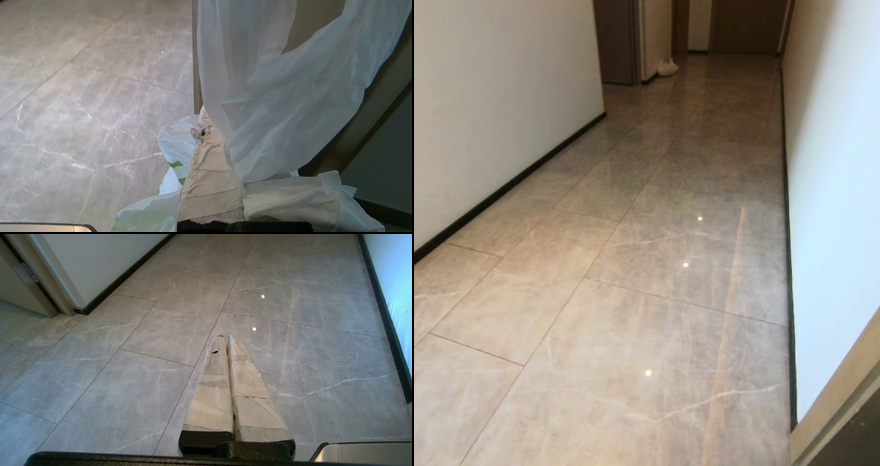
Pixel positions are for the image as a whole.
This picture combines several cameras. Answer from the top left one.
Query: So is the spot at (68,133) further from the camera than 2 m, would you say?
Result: No.
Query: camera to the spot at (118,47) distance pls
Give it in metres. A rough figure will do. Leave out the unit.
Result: 1.30
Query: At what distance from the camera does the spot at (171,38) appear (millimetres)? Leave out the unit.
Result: 1374
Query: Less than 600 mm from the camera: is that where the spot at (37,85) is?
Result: No.
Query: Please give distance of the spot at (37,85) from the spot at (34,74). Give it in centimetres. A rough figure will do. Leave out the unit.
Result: 8
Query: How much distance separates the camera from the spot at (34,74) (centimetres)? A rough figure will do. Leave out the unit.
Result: 115
